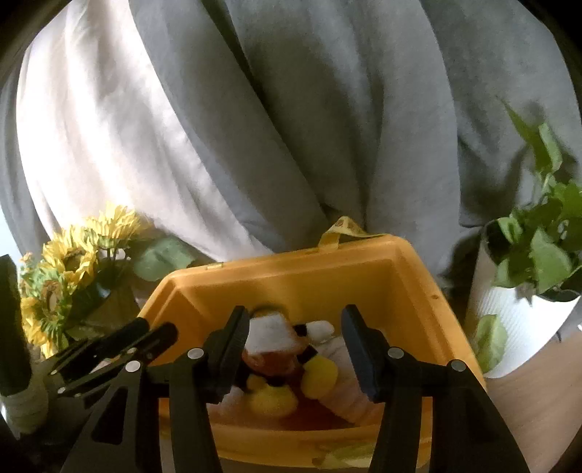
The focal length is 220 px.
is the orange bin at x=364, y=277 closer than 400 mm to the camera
yes
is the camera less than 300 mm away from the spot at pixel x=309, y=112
yes
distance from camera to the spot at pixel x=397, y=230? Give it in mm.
226
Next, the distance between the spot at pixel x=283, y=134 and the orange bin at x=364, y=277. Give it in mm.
168
